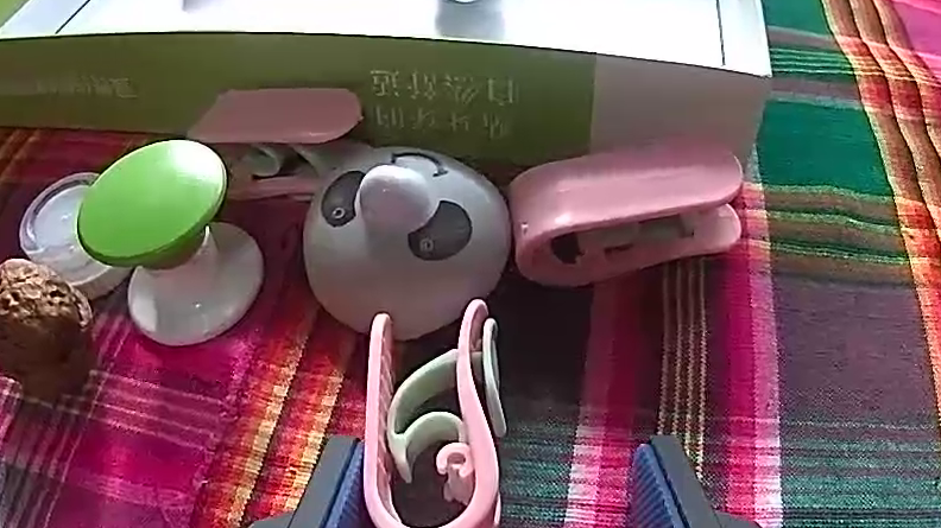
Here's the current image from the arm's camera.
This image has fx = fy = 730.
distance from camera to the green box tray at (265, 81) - 6 in
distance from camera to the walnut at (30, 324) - 5 in
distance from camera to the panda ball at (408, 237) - 5 in
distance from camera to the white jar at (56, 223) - 6 in
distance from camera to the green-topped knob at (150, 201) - 5 in
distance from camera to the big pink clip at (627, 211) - 5 in
